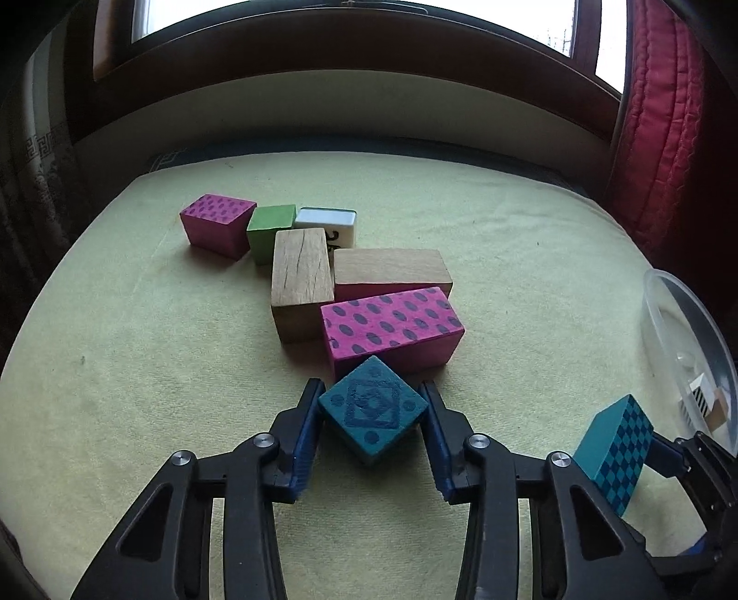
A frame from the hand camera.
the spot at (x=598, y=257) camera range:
22.8 centimeters.
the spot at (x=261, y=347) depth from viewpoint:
13.8 centimeters.
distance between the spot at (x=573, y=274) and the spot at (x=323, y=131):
39.9 centimeters.
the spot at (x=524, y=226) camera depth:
23.9 centimeters.
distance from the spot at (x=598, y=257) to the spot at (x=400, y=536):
31.3 centimeters.
